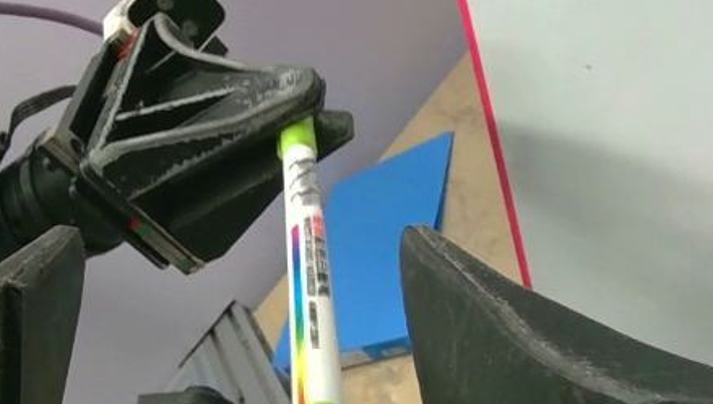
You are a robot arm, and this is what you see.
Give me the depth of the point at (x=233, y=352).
Depth: 71.9 centimetres.
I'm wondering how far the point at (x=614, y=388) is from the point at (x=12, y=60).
I get 63.7 centimetres.
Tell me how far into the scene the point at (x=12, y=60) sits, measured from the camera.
59.5 centimetres, roughly.
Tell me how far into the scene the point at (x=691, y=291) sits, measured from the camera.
Approximately 32.3 centimetres.
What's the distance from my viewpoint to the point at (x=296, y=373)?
14.7 centimetres, roughly.
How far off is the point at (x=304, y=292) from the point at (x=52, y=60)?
Roughly 54.0 centimetres.
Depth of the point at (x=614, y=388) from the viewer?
About 7.3 centimetres from the camera.
